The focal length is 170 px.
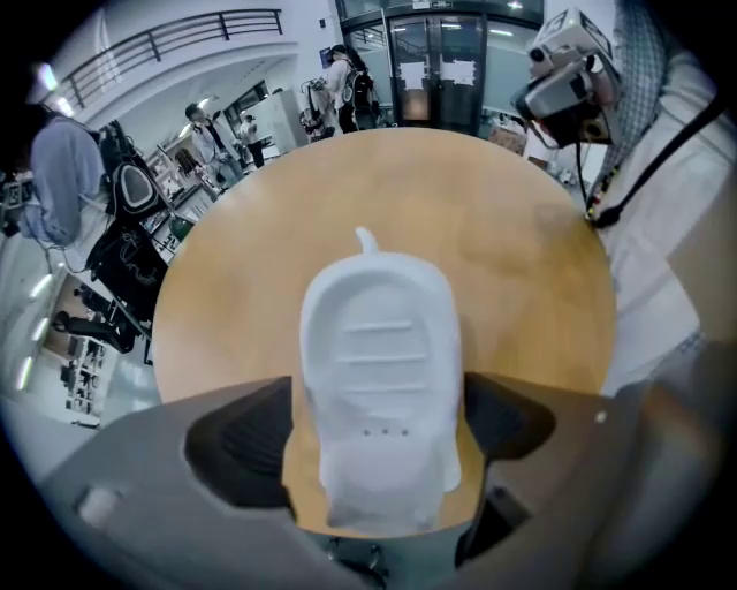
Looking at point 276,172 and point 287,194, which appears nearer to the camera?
point 287,194

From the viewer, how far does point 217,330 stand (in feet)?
0.573

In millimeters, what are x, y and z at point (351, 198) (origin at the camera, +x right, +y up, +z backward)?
(-34, 160, -271)

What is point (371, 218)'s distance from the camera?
235mm

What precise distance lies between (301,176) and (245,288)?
32.6 centimetres

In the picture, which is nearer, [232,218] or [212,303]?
[212,303]

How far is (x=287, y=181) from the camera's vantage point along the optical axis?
36.7 cm

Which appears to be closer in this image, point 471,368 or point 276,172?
point 471,368

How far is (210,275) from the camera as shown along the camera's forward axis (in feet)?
0.762

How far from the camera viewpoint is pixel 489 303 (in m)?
0.147

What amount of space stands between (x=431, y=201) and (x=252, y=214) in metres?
0.351

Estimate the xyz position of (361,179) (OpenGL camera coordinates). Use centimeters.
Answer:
(-2.1, 22.7, -30.8)

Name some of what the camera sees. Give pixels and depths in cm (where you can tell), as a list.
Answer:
- round table (519, 252): 17.3 cm
- white soap dish (380, 345)

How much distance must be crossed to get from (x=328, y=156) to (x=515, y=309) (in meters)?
0.566

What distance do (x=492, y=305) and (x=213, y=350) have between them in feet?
1.015

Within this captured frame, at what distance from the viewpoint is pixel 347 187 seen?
29.7 cm

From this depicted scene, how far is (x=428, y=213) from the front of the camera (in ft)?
0.744

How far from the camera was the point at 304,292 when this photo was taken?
0.604 feet
